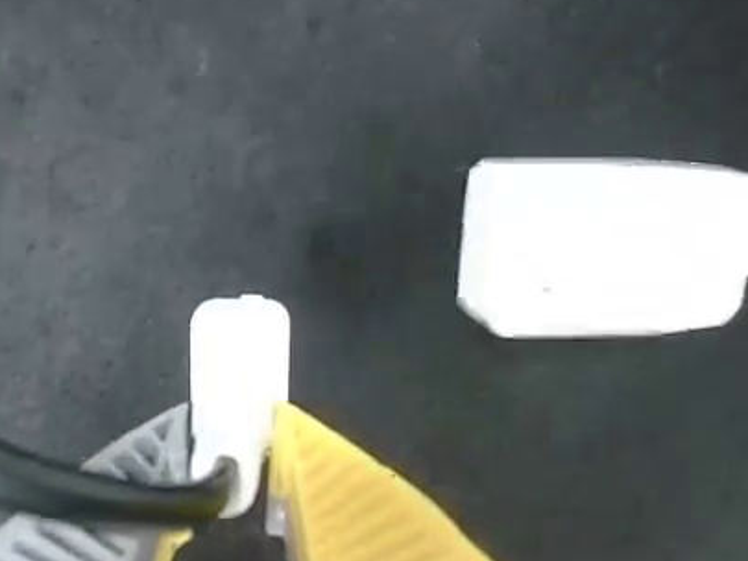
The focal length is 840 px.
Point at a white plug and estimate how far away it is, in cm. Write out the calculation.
Position in the image: (579, 246)
Opposite edges: (615, 159), (615, 334)
Size in the image = 334 − 159 = 175 px
True size ≈ 3.2 cm
Distance from the camera = focal length × true size / size in the image = 840 × 3.2 / 175 = 15.4 cm
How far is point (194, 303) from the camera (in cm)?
16.8
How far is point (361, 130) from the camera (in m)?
0.159
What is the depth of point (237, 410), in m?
0.127
